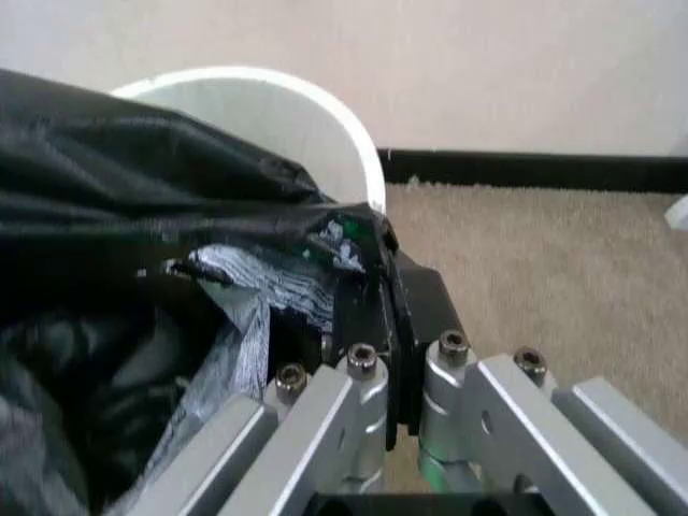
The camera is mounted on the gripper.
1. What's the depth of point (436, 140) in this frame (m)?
About 0.588 m.
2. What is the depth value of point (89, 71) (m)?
Estimated at 0.581 m.
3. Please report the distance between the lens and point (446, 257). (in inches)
20.6 in from the camera.
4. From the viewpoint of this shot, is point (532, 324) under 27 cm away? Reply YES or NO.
NO
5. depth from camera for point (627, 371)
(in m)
That's 0.412 m.
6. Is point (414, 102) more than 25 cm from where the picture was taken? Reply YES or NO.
YES
